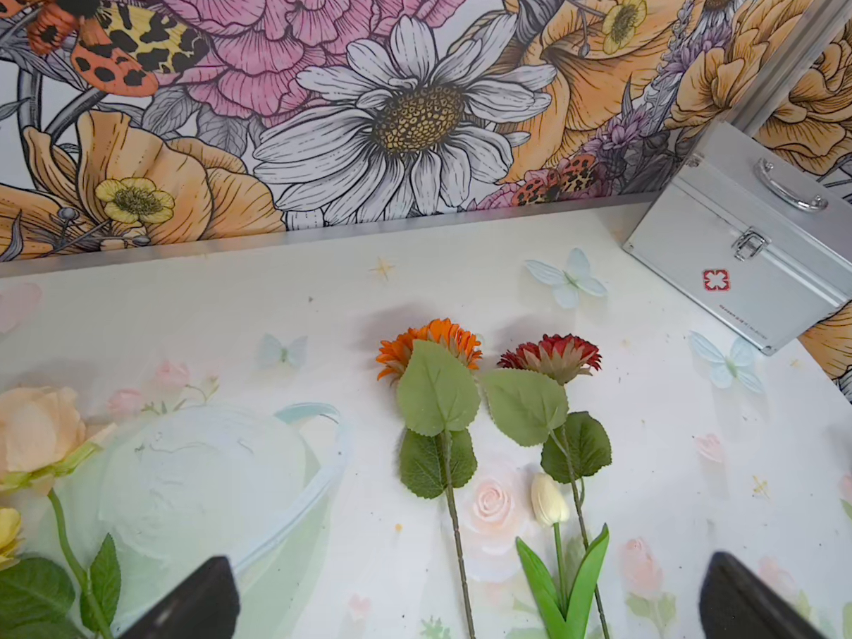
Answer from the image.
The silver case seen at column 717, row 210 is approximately 25 cm in width.
